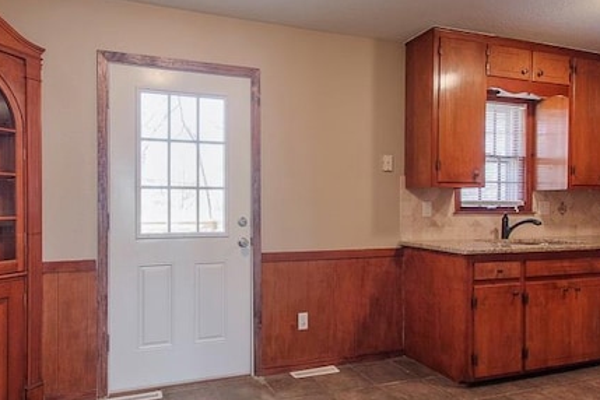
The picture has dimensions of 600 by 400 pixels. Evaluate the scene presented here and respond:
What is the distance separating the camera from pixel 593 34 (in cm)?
319

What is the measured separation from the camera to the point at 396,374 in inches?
113

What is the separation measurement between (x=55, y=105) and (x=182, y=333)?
156 cm

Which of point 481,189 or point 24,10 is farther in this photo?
point 481,189

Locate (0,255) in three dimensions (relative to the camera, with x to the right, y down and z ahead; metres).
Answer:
(-1.55, 0.29, 2.03)

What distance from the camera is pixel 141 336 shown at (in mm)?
2465

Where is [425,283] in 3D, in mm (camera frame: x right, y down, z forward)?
(868, 584, 3013)

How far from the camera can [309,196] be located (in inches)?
116

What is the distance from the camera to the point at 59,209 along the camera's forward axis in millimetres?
2273

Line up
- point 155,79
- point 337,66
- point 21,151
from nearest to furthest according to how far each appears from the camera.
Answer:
point 21,151 < point 155,79 < point 337,66

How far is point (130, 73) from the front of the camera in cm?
243

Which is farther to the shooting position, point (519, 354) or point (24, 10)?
point (519, 354)

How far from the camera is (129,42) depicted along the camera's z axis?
244cm

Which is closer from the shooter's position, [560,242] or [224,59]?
[224,59]

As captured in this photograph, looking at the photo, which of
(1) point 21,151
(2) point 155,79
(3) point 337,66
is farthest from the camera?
(3) point 337,66

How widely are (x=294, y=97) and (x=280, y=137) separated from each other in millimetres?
302

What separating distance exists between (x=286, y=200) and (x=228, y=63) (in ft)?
3.20

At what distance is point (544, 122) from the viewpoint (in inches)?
141

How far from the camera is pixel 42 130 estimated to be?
2.23 meters

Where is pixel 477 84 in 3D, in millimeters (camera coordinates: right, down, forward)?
(1222, -802, 3055)

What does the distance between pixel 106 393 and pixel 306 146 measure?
2009 mm

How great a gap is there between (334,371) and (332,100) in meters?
1.89

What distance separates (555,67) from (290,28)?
205 cm
